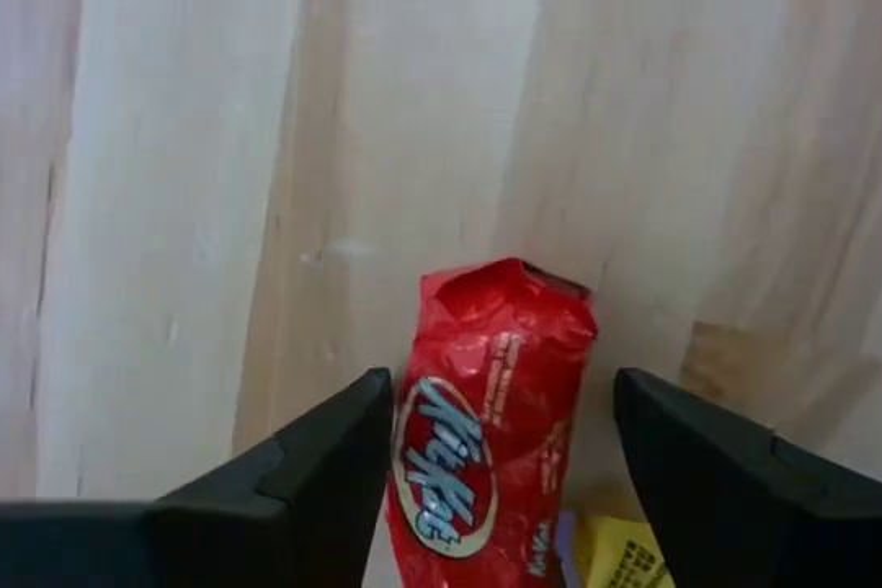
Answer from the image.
### Fingertips to the red candy packet at (507, 324), what's the distance?
a. 4.8 cm b. 20.9 cm c. 10.0 cm d. 2.3 cm
d

### Fingertips to the yellow candy packet at (608, 549), what's the distance?
a. 2.4 cm b. 3.8 cm
b

